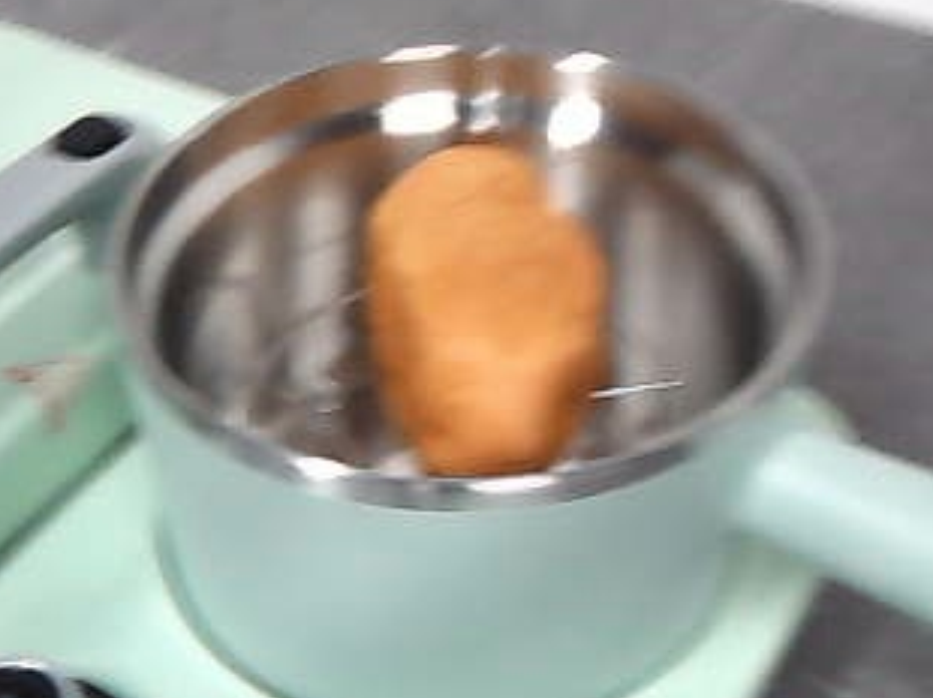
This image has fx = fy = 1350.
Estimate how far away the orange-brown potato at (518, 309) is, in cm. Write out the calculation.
Real size ≈ 5.5 cm
Opposite edges: (365, 309), (606, 309)
Size in pixels = 606 - 365 = 241 px
Distance from the camera = focal length * real size / size in pixels = 1350 * 5.5 / 241 = 30.8 cm
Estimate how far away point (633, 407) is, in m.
0.347
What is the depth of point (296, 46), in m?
0.638
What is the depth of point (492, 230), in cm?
30.9
